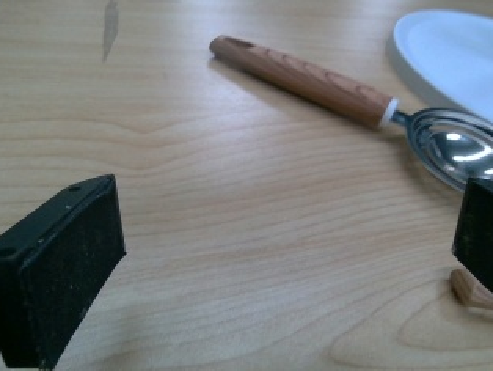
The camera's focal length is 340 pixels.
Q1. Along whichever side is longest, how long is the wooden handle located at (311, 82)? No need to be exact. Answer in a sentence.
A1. The real-world length of the wooden handle located at (311, 82) comes to approximately 12 centimeters.

